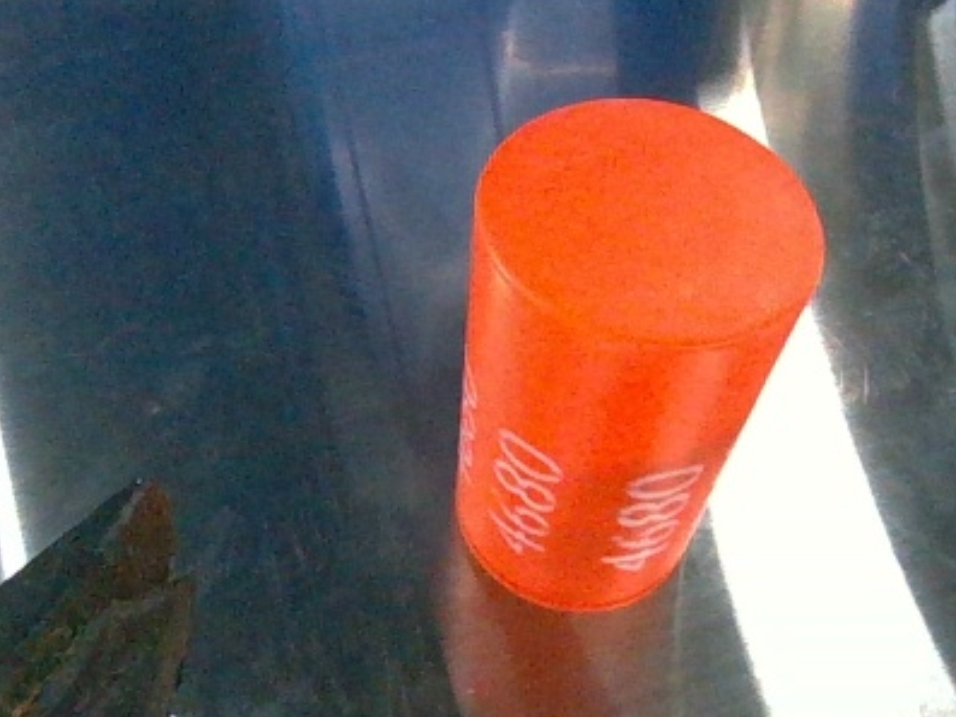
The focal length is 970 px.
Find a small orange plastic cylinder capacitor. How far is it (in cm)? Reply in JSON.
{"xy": [639, 352], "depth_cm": 12.3}
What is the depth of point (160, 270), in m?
0.24
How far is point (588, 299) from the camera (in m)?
0.12
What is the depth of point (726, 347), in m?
0.12
